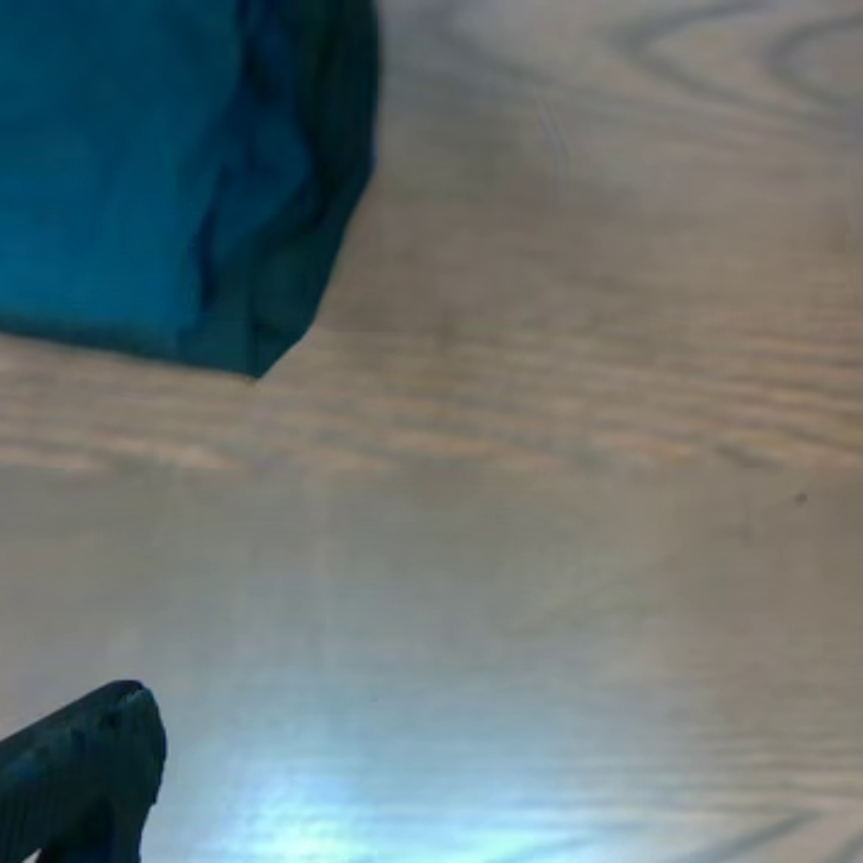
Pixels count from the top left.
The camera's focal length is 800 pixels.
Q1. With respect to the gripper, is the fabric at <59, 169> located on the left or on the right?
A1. left

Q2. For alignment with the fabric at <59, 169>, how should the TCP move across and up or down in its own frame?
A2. left 194mm, then up 31mm

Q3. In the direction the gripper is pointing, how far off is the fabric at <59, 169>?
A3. 262mm

